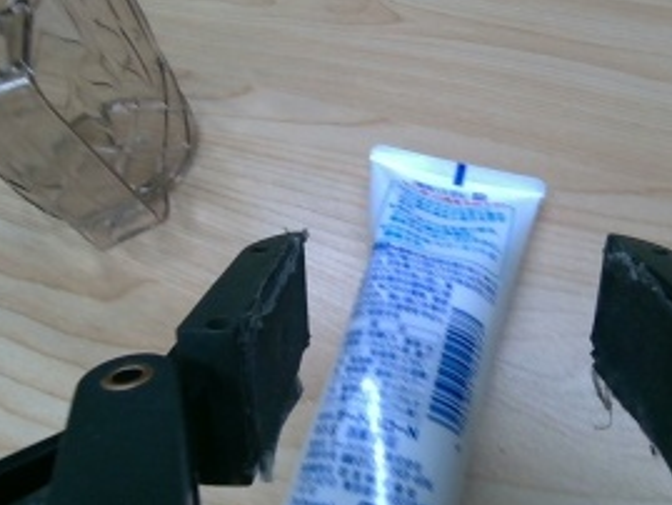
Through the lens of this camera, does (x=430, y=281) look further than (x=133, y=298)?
No

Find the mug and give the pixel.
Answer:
(43, 93)

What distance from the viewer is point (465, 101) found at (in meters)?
0.22

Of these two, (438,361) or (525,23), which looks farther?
(525,23)

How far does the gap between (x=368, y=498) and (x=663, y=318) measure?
0.07m

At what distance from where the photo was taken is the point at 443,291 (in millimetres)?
143

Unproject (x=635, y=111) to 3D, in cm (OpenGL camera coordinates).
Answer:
(11.7, 5.5, -19.8)

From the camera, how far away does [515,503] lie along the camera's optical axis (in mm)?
140

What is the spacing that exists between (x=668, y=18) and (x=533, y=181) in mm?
118

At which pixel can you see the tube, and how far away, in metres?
(413, 353), 0.132 metres

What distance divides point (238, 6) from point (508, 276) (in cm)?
20.2

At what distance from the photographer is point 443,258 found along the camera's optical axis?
5.95 inches

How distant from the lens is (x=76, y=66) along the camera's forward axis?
17.1 cm

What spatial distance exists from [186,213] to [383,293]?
0.10 metres

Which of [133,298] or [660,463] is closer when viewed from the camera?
[660,463]

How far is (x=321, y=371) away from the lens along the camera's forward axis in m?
0.17

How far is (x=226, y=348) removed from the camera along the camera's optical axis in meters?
0.07

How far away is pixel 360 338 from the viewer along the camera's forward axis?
0.448ft

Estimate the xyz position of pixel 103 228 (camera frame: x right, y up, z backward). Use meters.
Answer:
(-0.074, 0.008, -0.186)
